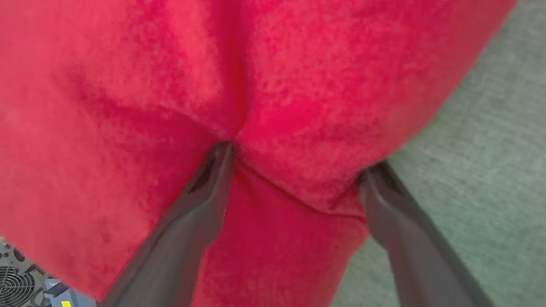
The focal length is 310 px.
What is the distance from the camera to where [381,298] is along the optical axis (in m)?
0.097

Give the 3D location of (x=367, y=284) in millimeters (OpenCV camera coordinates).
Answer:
(29, 41, 97)

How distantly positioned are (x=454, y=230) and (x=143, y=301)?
0.247 ft

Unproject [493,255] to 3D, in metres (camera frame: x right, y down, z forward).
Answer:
(0.058, 0.027, 0.079)

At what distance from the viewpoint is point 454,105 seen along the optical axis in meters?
0.071

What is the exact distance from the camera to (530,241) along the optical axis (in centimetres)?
7.5

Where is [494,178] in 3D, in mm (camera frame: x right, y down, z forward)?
(54, 6, 73)

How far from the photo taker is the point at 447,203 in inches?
3.10

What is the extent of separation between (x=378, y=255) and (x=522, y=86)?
59 millimetres

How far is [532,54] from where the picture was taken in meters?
0.062

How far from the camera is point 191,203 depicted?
0.268ft

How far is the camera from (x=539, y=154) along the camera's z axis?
67 mm

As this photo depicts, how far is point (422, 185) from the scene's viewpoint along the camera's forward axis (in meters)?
0.080

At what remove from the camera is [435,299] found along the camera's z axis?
6.2 cm

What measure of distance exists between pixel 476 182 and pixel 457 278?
0.084ft
